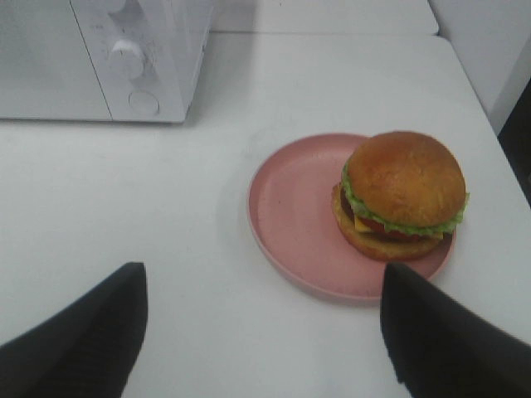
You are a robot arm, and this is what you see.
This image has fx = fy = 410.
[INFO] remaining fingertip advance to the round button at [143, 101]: 41.0 cm
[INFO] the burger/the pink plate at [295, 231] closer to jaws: The burger
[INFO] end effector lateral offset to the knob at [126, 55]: Left: 13.9 cm
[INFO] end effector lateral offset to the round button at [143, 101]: Left: 14.1 cm
